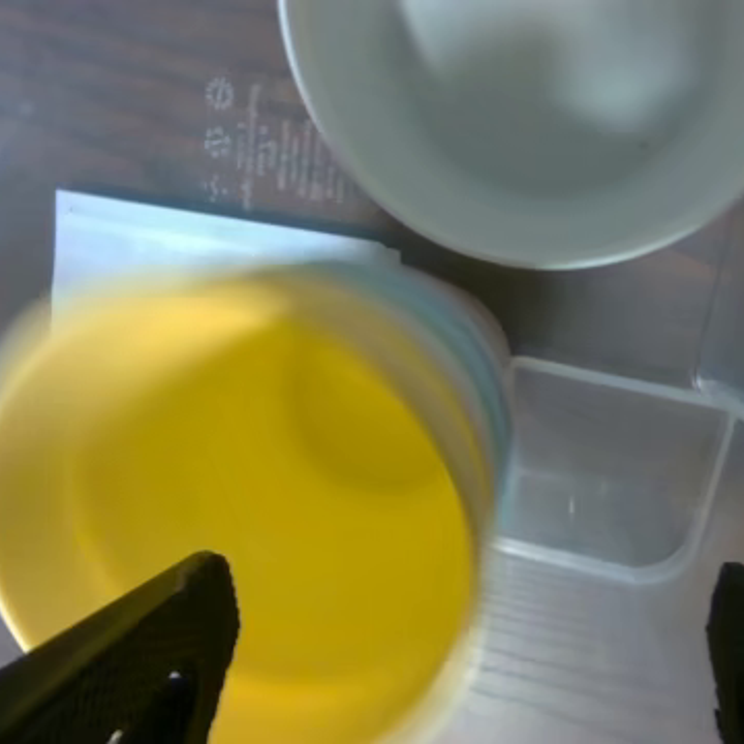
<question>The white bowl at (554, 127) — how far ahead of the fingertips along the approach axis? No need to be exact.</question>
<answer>5 inches</answer>
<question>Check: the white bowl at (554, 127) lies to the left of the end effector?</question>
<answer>no</answer>
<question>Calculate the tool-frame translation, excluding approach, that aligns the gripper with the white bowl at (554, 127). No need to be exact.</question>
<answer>right by 1 inch; up by 2 inches</answer>
